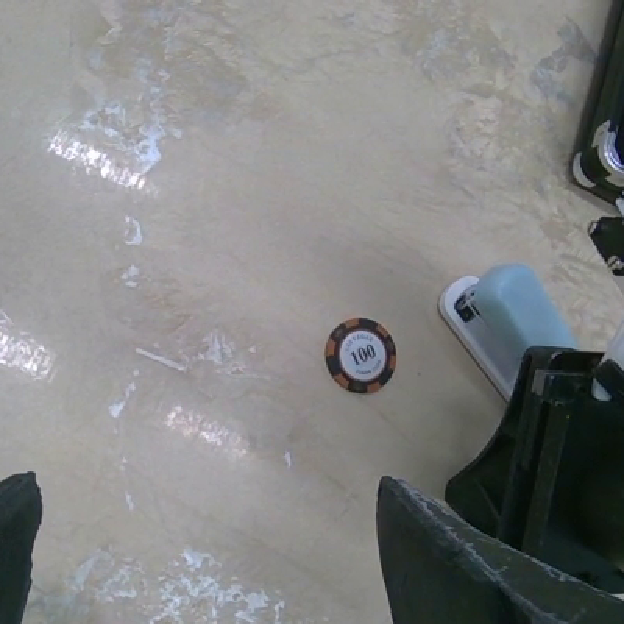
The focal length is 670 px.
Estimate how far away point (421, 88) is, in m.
0.38
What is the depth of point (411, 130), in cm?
37.7
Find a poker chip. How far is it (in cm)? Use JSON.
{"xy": [359, 343], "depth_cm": 35.6}
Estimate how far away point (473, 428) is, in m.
0.37
